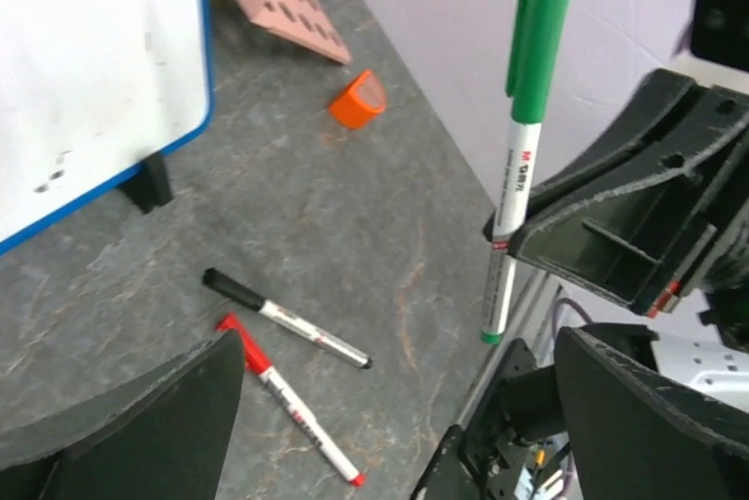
**Which way, right or left, must a person slide the green marker located at (544,1) in this image to put it in line with the gripper?**
Left

**Relative to the gripper, is the whiteboard located at (34,80) on the right or the left in this photo?**
Left

**Tell me whether the whiteboard located at (34,80) has to head closer to the camera or farther from the camera to reach the green marker located at (544,1).**
Closer

